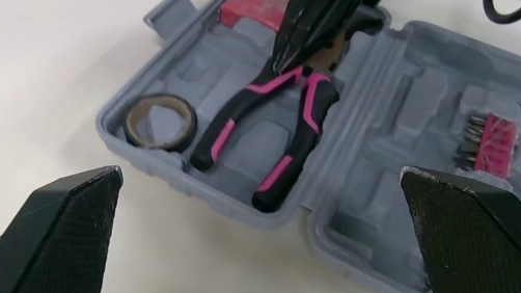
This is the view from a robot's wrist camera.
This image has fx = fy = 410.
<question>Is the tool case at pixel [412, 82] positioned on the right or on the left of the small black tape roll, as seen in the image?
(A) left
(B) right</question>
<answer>B</answer>
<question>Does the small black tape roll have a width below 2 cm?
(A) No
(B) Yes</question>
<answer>A</answer>
